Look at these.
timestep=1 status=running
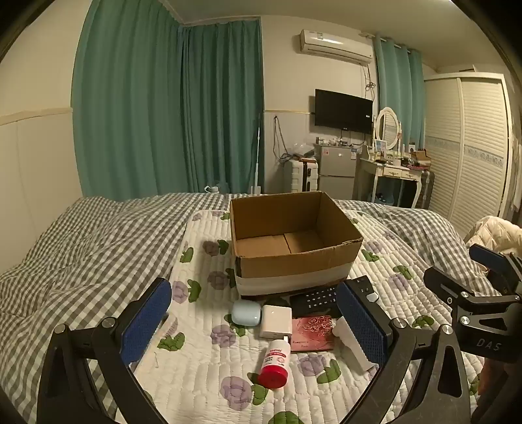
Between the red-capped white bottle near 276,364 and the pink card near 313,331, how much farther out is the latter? The depth of the pink card near 313,331 exceeds that of the red-capped white bottle near 276,364 by 3.0in.
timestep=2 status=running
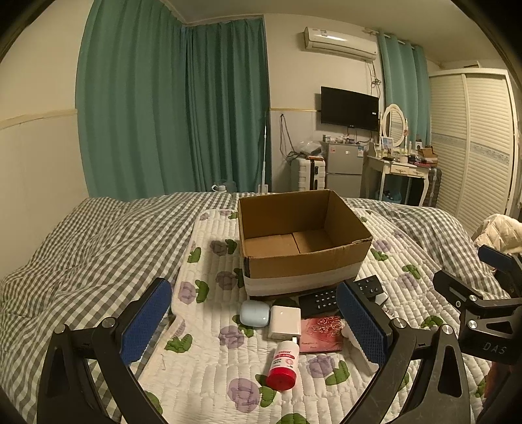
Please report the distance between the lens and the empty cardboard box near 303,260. The distance from the camera to the empty cardboard box near 303,260 comes out to 11.0in.
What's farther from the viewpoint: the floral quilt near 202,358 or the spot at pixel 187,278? Of the floral quilt near 202,358 and the spot at pixel 187,278, the one farther from the camera is the spot at pixel 187,278.
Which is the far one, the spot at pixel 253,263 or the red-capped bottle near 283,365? Of the spot at pixel 253,263 and the red-capped bottle near 283,365, the more remote from the camera is the spot at pixel 253,263.
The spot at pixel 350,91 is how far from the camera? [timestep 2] The range from the camera to the spot at pixel 350,91 is 65.7in.
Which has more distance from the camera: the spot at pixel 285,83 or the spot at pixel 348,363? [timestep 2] From the camera's viewpoint, the farther of the spot at pixel 348,363 and the spot at pixel 285,83 is the spot at pixel 285,83.
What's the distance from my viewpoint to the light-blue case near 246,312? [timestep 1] Seen from the camera, the light-blue case near 246,312 lies at a depth of 11.9in.
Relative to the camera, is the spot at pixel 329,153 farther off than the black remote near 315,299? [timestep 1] Yes.
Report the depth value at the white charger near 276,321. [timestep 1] From the lens, the white charger near 276,321 is about 11.3in away.
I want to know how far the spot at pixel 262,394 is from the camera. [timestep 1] Relative to the camera, the spot at pixel 262,394 sits at a depth of 7.2in.
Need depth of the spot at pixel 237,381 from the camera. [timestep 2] From where the picture was taken, the spot at pixel 237,381 is about 7.6in away.
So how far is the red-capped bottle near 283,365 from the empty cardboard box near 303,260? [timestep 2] In the real scene, the red-capped bottle near 283,365 and the empty cardboard box near 303,260 are separated by 5.8in, point to point.
